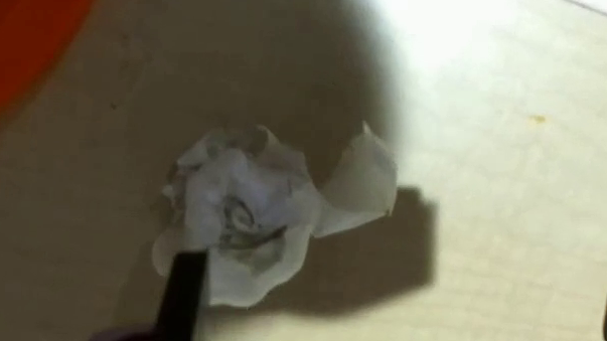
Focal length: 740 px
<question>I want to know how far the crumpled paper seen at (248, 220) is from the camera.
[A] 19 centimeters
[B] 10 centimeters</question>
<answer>A</answer>
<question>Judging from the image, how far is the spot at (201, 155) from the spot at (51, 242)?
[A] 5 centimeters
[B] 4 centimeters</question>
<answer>A</answer>
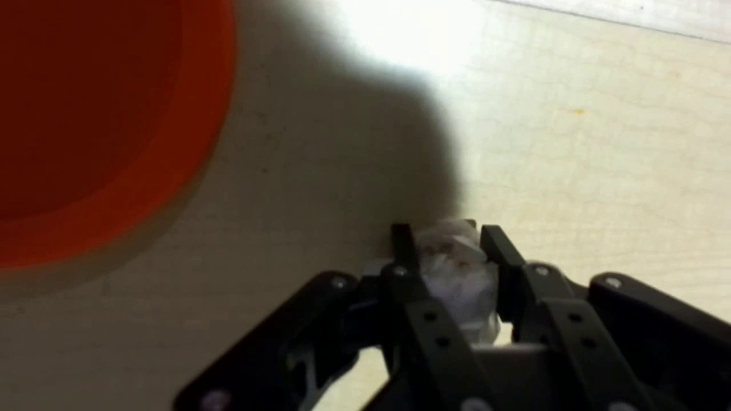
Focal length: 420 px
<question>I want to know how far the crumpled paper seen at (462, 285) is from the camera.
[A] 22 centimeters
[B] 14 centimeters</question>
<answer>B</answer>
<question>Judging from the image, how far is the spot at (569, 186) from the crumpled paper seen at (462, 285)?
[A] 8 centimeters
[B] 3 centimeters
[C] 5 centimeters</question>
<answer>A</answer>
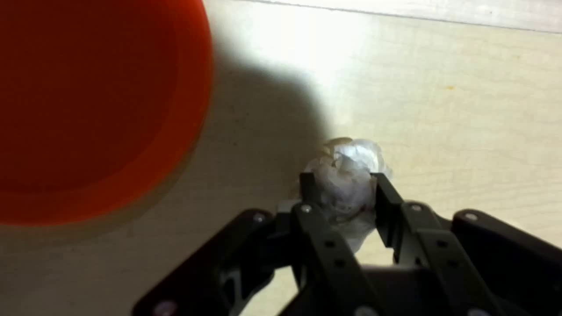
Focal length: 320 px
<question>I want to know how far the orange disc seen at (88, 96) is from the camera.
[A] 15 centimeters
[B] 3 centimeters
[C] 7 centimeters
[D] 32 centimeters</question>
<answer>A</answer>
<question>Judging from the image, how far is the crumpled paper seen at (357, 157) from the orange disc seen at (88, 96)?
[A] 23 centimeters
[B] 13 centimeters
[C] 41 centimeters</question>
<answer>B</answer>
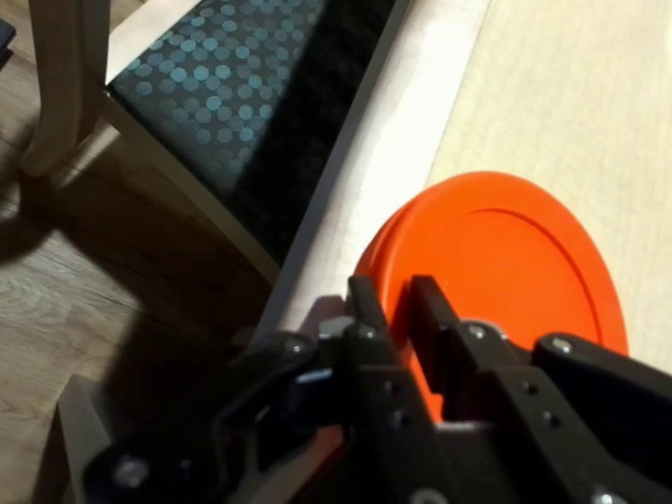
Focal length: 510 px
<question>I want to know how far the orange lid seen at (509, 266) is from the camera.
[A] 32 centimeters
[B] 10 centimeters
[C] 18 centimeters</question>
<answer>C</answer>
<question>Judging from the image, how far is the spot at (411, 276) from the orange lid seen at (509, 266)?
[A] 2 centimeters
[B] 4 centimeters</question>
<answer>B</answer>
